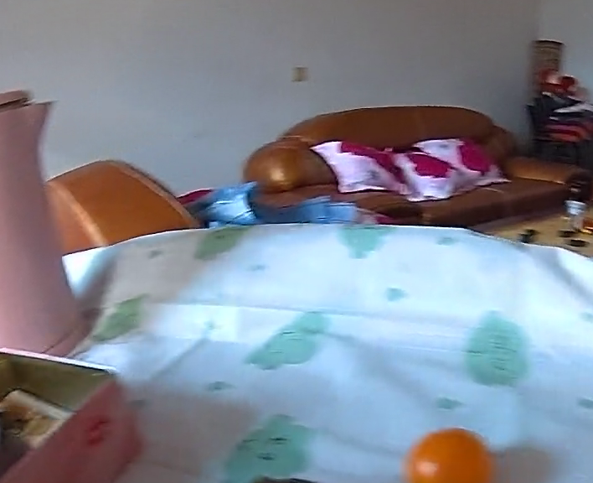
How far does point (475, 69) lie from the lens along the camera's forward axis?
3.764 m

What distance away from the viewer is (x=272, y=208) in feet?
5.395

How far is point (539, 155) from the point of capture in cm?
379.0

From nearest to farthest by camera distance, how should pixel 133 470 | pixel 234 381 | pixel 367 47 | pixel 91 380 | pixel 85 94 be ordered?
pixel 133 470, pixel 91 380, pixel 234 381, pixel 85 94, pixel 367 47

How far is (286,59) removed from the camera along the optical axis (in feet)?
9.586

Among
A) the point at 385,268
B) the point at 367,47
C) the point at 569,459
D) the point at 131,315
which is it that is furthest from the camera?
the point at 367,47

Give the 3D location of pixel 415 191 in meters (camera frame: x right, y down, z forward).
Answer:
(0.591, -0.264, 2.591)

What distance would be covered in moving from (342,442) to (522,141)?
435.5cm

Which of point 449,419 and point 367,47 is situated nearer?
point 449,419

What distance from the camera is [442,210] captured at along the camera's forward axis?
2438mm

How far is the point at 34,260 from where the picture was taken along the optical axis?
397 mm

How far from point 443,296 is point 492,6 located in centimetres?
418.2

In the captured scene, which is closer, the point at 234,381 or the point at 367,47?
the point at 234,381

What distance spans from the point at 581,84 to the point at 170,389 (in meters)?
4.590

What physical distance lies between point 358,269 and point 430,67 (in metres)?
3.485

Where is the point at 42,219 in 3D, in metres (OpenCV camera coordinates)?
(-0.221, -0.032, 0.409)

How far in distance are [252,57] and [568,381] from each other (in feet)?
9.188

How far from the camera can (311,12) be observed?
2.943m

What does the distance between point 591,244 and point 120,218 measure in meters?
1.482

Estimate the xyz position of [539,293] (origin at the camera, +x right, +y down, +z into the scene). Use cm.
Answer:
(16.8, 3.2, 32.9)

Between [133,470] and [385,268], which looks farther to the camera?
[385,268]

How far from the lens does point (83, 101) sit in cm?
234.0

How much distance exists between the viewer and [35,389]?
32.7cm
